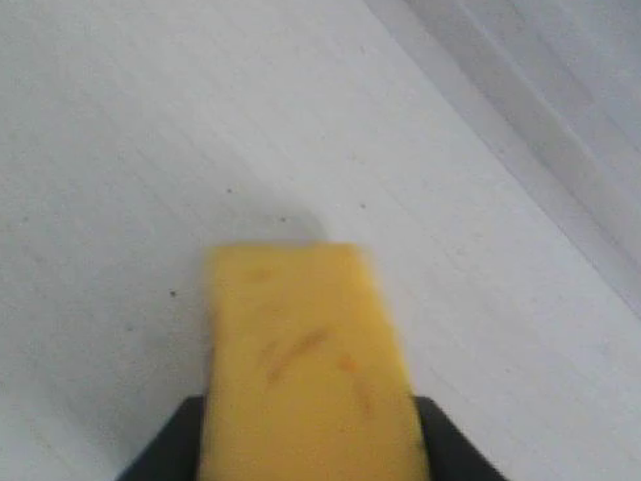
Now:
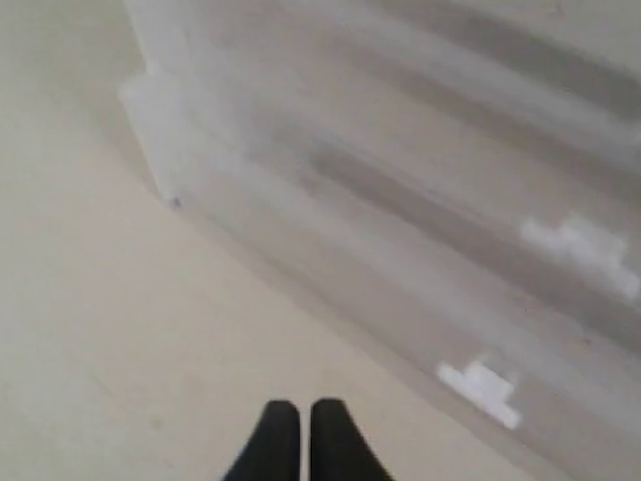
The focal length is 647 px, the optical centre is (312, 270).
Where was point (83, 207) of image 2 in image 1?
out of view
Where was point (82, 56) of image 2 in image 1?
out of view
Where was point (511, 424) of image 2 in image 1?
out of view
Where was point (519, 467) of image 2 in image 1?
out of view
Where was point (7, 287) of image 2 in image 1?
out of view
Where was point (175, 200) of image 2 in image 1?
out of view
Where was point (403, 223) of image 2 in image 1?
out of view
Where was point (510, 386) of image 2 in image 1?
out of view
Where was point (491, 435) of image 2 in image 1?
out of view
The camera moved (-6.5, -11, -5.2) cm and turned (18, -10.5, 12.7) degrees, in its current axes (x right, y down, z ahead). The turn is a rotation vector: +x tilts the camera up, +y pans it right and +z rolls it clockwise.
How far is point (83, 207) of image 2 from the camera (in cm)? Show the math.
In image 1: out of view, so can't triangulate
Depth by eye ~ 30.8 cm
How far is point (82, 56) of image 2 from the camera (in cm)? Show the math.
In image 1: out of view, so can't triangulate
Depth by eye ~ 36.8 cm
